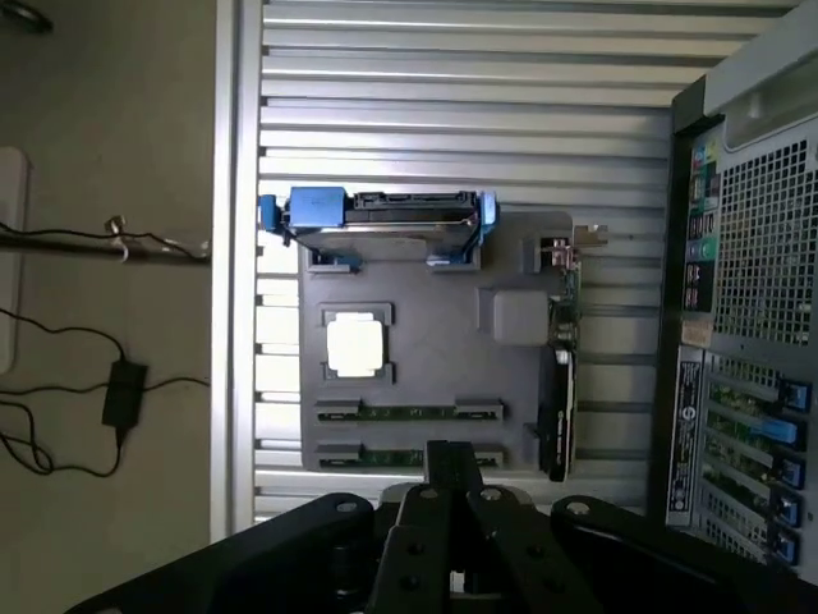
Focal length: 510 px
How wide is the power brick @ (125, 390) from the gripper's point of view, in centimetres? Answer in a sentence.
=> From the image, the width of the power brick @ (125, 390) is estimated at 9.1cm.
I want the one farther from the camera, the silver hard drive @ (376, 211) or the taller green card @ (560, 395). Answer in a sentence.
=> Of the silver hard drive @ (376, 211) and the taller green card @ (560, 395), the camera is farther from the taller green card.
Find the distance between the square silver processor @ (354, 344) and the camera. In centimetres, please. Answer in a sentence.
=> In camera coordinates, the square silver processor @ (354, 344) has a depth of 38.8cm.
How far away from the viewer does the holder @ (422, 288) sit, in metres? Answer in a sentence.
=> Measured from the camera, the holder @ (422, 288) is 0.398m away.
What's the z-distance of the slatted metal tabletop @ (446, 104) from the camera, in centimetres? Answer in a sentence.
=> The slatted metal tabletop @ (446, 104) sits 40.3cm from the camera.
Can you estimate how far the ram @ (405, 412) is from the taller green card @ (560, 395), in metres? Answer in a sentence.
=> From the taller green card @ (560, 395) to the ram @ (405, 412) it is 0.126m.
